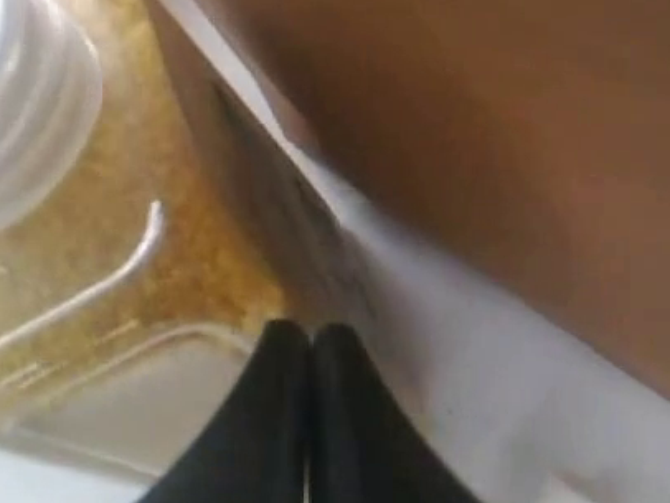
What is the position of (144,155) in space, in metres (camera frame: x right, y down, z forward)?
(-0.028, -0.014, 0.118)

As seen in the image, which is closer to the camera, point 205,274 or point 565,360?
point 205,274

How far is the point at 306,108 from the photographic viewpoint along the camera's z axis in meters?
0.200

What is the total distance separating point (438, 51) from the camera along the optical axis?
117 mm

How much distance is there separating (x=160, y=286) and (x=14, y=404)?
0.026 metres

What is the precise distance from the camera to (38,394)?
0.381 feet

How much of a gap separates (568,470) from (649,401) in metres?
0.026

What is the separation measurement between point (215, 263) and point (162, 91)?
27 millimetres

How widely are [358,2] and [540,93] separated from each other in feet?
0.105

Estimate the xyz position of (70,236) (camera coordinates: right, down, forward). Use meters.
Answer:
(-0.038, -0.002, 0.116)

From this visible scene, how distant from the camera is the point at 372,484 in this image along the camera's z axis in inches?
3.13

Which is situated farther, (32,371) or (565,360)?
(565,360)

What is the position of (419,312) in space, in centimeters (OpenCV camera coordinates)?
(2.4, 1.7, 23.3)

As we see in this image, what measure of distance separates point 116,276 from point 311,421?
0.124ft

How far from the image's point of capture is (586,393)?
0.685 feet

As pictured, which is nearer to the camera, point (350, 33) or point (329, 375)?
point (329, 375)

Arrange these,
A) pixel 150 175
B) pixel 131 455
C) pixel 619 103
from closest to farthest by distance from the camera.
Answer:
1. pixel 619 103
2. pixel 150 175
3. pixel 131 455

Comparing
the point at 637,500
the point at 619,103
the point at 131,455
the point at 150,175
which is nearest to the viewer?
the point at 619,103

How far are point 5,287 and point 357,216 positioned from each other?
0.482ft

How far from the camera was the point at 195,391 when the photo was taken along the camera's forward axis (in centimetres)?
13.0

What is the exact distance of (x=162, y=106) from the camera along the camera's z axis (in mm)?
120

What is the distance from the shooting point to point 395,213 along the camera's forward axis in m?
0.236

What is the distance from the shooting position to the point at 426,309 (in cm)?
23.2
